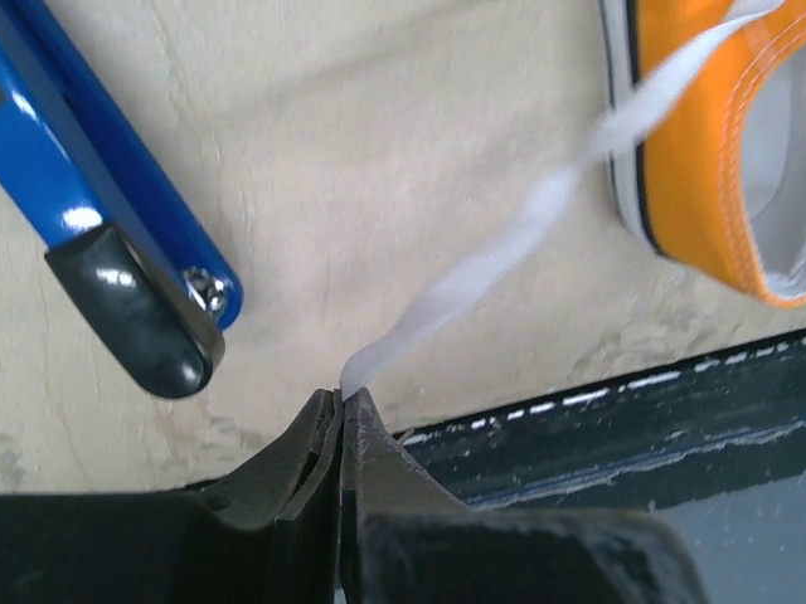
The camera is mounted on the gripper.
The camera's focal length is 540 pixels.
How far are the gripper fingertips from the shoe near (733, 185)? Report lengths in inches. 5.6
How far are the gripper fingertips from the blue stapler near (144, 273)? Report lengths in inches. 2.9
